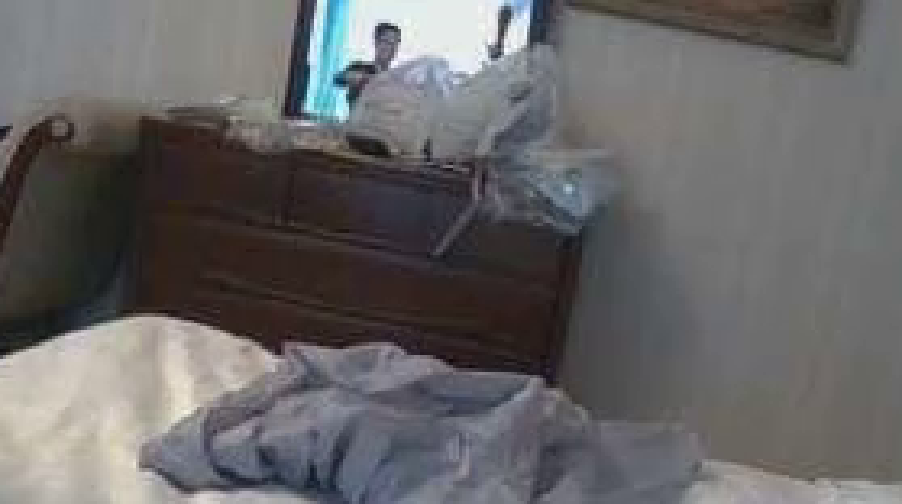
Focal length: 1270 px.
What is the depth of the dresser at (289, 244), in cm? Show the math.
Real size: about 112.8 cm
Endpoints: (137, 219), (571, 292)
Apparent size = sqrt((571 - 137)^2 + (292 - 219)^2) = 440 px
Distance = focal length * real size / apparent size = 1270 * 112.8 / 440 = 325.6 cm
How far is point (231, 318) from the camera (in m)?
3.259
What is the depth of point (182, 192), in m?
3.219
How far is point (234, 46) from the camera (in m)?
3.673
